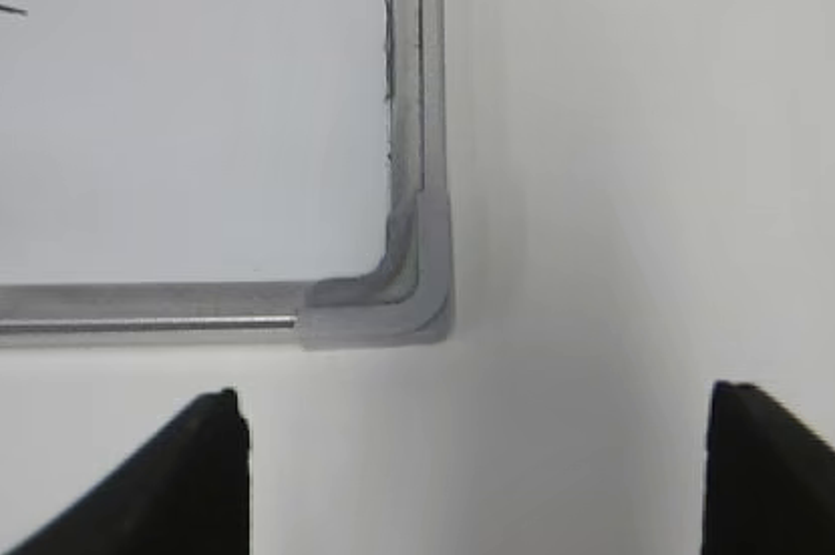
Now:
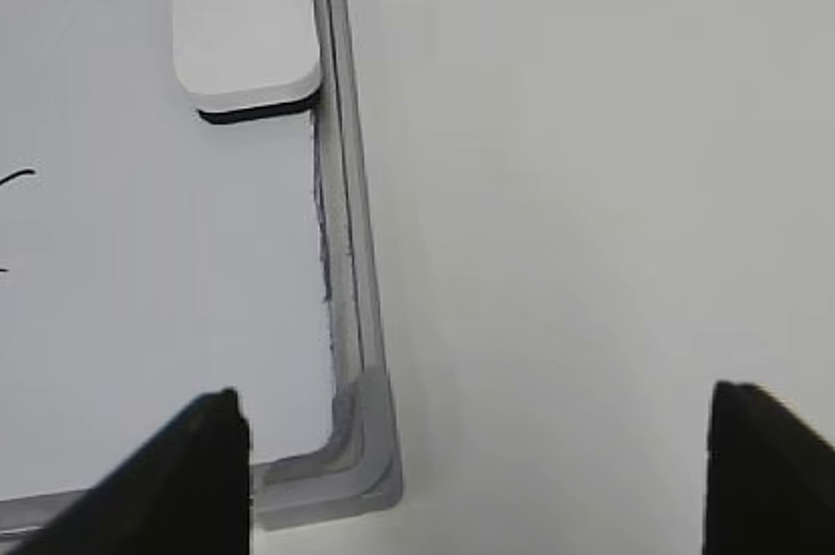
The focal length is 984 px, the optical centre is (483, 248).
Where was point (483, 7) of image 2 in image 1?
out of view
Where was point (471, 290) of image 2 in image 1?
[553, 104]
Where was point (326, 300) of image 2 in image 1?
[388, 99]
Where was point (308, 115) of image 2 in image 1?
out of view
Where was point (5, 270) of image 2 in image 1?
[20, 11]
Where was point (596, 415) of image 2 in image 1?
[677, 269]
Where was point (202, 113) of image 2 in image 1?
out of view
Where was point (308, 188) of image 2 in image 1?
out of view
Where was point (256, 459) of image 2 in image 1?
[298, 273]
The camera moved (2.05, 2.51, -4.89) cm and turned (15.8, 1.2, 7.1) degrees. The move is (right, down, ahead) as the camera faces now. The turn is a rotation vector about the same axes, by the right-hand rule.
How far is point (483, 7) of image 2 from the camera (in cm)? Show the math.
Match in image 1: out of view, so can't triangulate
Depth ≈ 48.5 cm
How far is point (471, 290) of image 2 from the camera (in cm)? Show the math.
Match in image 1: (553, 104)
Lens distortion: small
With the camera's turn undone = (553, 104) rotated by (-15.8, -1.2, -7.1) degrees = (531, 370)
Shift in y = 370 − 290 = 80 px
Pixels from centre = 370 − 248 = 122 px
Depth = (focal length × move down − pixels from centre × move ahead) ÷ shift = (984 × 2.51 − 122 × (-4.89)) ÷ 80 = (2469.84 − (-596.58)) ÷ 80 = 3066.42 ÷ 80 = 38.3 cm
